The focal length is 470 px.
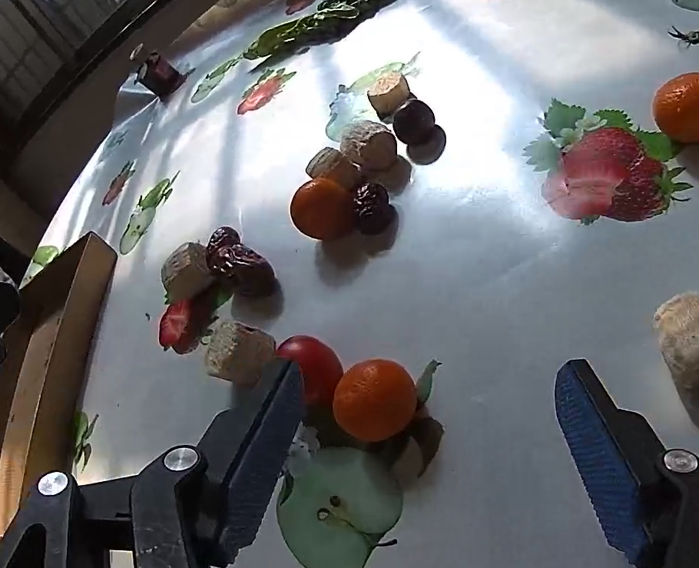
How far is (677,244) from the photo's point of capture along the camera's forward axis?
0.147 metres

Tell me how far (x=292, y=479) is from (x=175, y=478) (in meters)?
0.130

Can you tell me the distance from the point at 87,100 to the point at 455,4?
5.417 ft

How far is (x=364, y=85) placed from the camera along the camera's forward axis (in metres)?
0.340

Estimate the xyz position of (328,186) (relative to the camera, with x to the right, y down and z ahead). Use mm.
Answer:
(-12, -51, 243)

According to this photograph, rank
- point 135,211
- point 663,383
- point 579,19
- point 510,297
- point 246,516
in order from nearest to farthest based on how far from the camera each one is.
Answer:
point 246,516
point 663,383
point 510,297
point 579,19
point 135,211

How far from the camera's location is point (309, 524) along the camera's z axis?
0.177 m

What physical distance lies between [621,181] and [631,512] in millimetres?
157

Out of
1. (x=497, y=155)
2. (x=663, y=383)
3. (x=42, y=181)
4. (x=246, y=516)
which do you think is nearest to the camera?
(x=246, y=516)

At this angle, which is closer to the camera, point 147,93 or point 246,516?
point 246,516

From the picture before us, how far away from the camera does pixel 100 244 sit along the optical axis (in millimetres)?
415

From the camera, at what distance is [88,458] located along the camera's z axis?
0.954ft

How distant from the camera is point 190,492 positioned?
0.240 ft

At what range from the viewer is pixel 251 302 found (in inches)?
10.65

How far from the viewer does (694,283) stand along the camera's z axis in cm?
13.6

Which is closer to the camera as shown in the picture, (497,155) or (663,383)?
(663,383)

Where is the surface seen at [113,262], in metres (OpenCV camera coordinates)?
(-0.237, -0.016, 0.428)

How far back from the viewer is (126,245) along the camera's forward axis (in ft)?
1.427

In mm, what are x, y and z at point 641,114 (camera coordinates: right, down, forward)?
(139, -81, 185)

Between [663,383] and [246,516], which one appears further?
[663,383]

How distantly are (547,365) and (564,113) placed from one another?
0.137m

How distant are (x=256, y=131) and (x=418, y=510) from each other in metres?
0.340

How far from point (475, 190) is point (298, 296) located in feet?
0.352
